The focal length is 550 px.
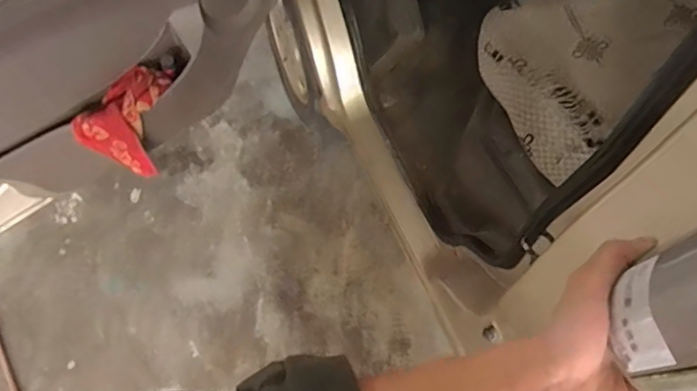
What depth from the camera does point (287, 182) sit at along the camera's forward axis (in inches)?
73.85

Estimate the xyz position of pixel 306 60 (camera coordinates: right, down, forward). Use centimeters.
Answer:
(-11.5, -37.3, 150.7)

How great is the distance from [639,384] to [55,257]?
1682 mm

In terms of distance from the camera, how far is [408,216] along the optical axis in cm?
157.7

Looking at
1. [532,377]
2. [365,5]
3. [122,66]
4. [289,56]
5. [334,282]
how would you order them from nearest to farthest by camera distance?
[532,377]
[122,66]
[365,5]
[334,282]
[289,56]

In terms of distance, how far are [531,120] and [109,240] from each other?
4.400ft

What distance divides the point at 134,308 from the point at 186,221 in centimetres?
29.9

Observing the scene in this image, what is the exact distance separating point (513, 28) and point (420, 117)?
0.450 metres

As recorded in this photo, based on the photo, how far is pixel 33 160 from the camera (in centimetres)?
104.2

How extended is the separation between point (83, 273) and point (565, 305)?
62.97 inches

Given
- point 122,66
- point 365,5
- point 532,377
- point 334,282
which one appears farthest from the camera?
point 334,282

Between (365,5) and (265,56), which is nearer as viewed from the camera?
(365,5)

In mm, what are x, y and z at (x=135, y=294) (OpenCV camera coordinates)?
(-636, 295, 1639)

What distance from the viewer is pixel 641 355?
1.107 ft

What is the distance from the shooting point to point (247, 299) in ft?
5.198

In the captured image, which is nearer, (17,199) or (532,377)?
(532,377)

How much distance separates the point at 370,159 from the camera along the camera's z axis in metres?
1.541

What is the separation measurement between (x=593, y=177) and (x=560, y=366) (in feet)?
0.831

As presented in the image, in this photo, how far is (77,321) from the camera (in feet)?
5.348

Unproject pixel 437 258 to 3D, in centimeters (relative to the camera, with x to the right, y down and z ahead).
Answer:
(17.7, 12.5, 109.2)

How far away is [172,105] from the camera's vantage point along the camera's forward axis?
1.136 metres

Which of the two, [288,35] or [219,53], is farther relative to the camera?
[288,35]

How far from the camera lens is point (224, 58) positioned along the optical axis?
1216mm
